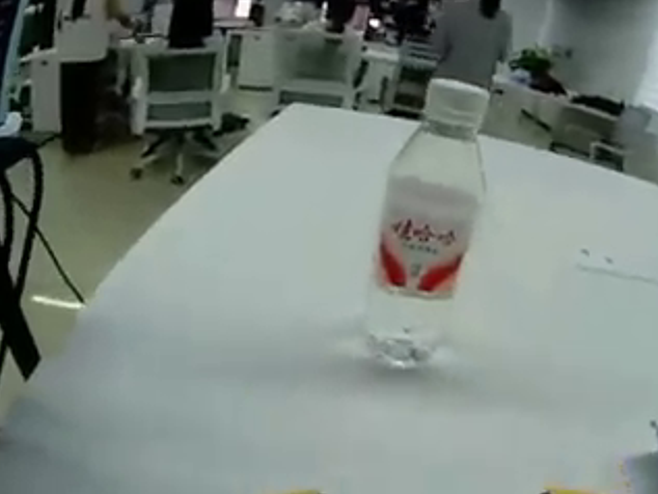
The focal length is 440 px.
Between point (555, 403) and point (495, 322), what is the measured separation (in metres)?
0.094

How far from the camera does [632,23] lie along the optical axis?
11.665 feet

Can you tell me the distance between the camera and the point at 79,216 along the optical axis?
7.230ft

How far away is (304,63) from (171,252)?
229.8 cm

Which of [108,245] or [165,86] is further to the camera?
[165,86]

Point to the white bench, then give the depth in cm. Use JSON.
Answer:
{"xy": [254, 412], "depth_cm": 24.7}

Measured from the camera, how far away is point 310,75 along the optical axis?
246.5cm

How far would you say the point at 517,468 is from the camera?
0.703 ft

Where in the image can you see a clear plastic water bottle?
(424, 225)

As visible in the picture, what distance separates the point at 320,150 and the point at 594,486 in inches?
23.98

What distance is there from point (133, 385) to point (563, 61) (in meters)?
6.322

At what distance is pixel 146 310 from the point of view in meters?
0.323

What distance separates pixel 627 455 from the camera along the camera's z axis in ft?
0.705

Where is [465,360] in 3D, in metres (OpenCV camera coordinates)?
(0.097, 0.081, 0.298)

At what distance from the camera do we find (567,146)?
9.793 feet

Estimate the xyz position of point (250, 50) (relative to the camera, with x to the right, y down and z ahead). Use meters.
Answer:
(-1.062, -2.386, 5.008)

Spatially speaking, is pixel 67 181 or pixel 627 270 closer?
pixel 627 270

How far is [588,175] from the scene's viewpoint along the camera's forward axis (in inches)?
32.43

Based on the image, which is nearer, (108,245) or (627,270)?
(627,270)
